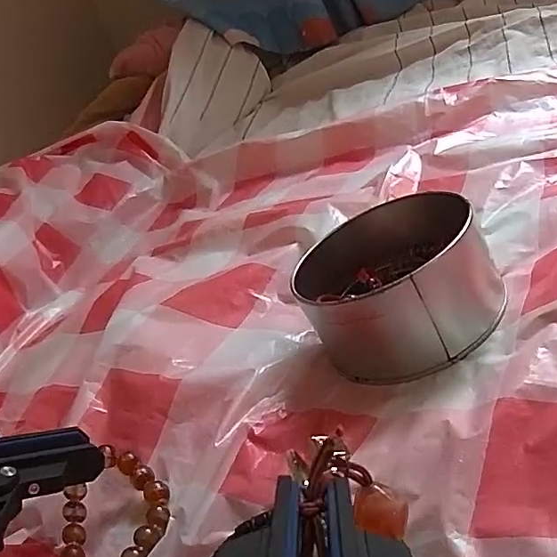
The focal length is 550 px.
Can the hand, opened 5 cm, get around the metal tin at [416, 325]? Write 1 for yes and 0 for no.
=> 0
